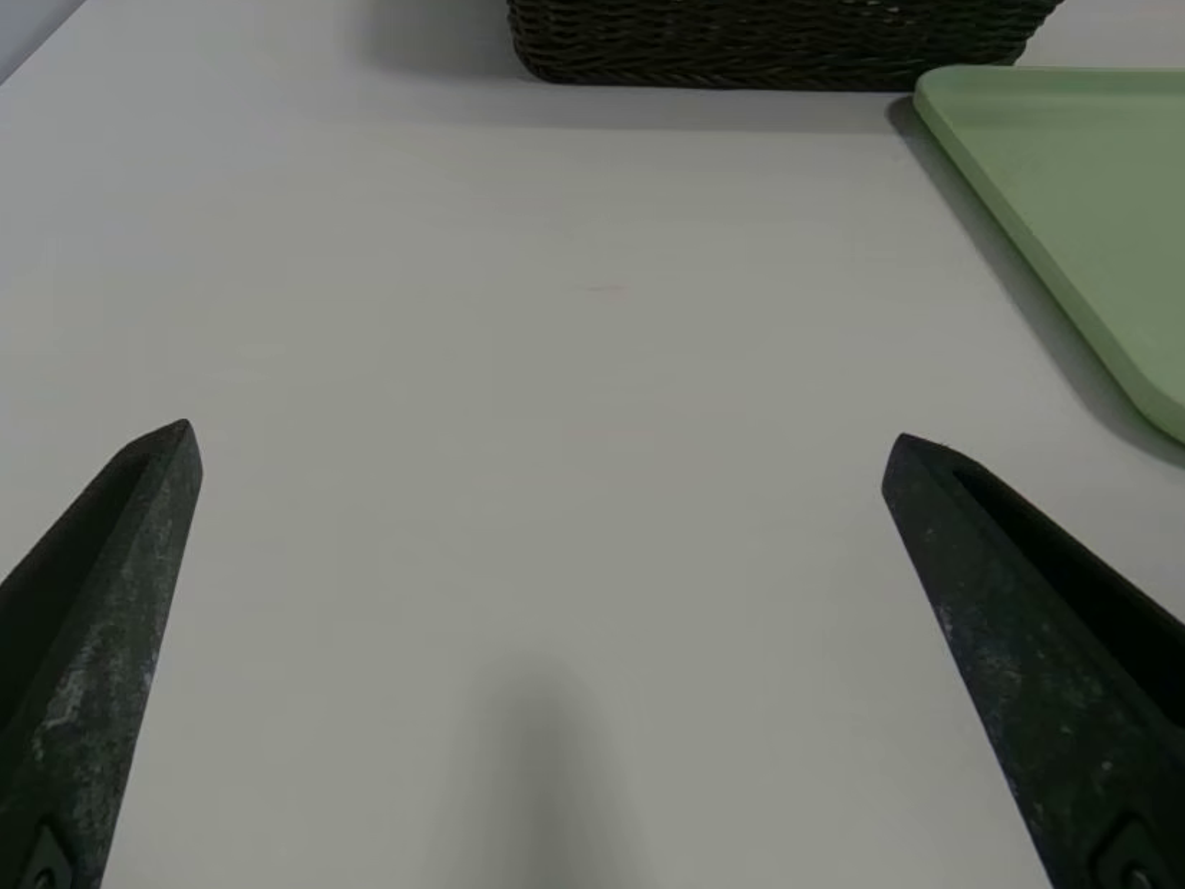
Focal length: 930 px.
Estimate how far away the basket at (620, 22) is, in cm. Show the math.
True span ~ 23.7 cm
Edges: (511, 25), (1039, 25)
Apparent span = 1039 - 511 = 528 px
Distance from the camera = focal length * true span / apparent span = 930 * 23.7 / 528 = 41.7 cm
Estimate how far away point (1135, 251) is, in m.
0.328
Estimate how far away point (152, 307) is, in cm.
30.6
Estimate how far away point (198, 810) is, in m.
0.181
